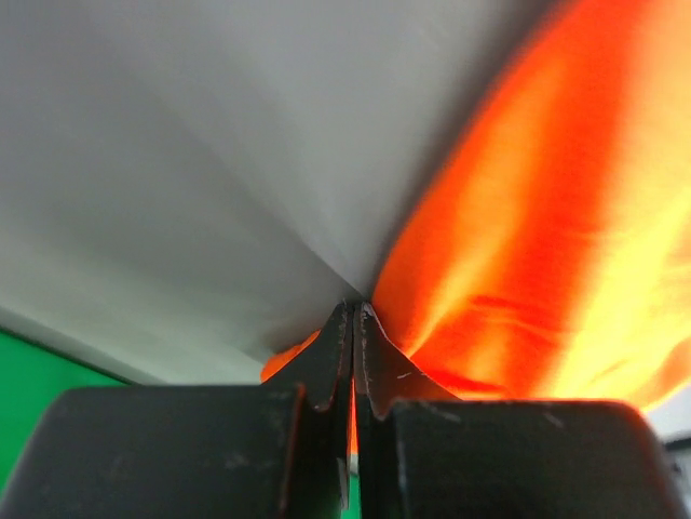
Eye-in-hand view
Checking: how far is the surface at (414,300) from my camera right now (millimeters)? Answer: Approximately 134 mm
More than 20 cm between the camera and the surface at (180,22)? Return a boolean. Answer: False
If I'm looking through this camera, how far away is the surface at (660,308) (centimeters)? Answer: Approximately 14.9 cm
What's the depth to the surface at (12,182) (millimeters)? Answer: Approximately 104 mm
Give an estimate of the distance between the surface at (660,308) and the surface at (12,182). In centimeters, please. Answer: Approximately 20.3 cm
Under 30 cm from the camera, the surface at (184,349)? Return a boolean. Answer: True
